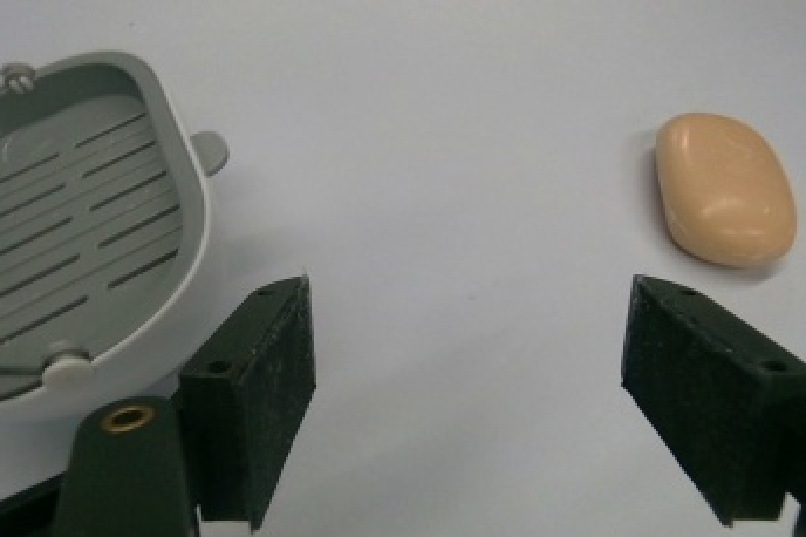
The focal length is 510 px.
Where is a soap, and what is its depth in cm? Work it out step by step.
Position in the image: (725, 191)
Edges: (662, 200), (785, 180)
Span in pixels = √((785 − 662)² + (200 − 180)²) = 125 px
Real span ≈ 5.5 cm
Distance = focal length × real span / span in pixels = 510 × 5.5 / 125 = 22.4 cm
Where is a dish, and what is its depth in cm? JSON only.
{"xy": [48, 268], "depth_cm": 14.8}
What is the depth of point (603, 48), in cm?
32.0
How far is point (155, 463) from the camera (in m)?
0.058
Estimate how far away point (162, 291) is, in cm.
12.3
